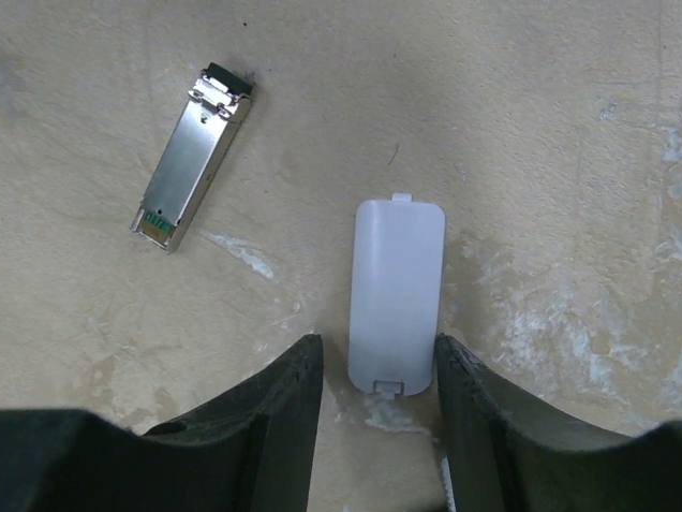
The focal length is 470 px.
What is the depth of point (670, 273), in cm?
14.4
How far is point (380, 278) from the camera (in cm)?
13.7
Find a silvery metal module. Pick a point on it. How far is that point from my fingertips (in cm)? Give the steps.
Where the fingertips would meet: at (379, 346), depth ≈ 14.8 cm
Silvery metal module: at (218, 104), depth ≈ 13.1 cm
Ahead = object depth - fingertip depth = 13.1 - 14.8 = -1.7 cm
Right of the fingertips ≈ -4.5 cm
Down from the fingertips ≈ -7.1 cm
Distance = sqrt(ahead^2 + right^2 + down^2) = sqrt((-1.7)^2 + (-4.5)^2 + (-7.1)^2) = 8.6 cm
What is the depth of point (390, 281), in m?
0.137
